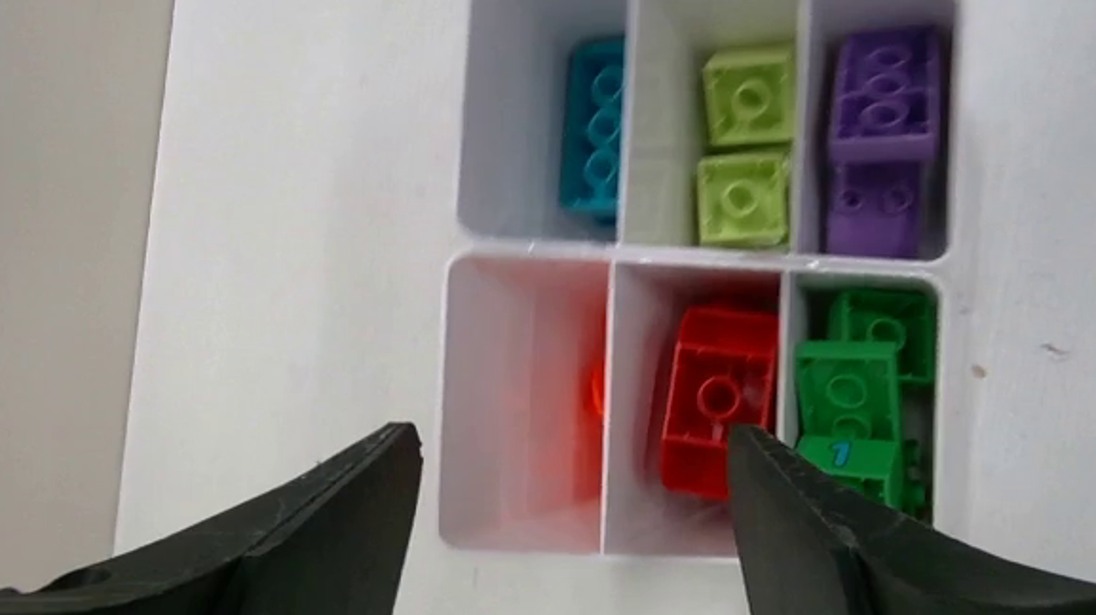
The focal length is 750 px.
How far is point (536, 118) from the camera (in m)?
0.272
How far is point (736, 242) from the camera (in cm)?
28.7
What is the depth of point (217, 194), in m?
0.455
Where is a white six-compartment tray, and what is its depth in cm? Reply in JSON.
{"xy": [529, 481], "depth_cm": 27.9}
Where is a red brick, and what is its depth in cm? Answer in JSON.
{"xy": [715, 397], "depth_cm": 24.0}
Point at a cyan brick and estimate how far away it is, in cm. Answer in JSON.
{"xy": [595, 150], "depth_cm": 29.2}
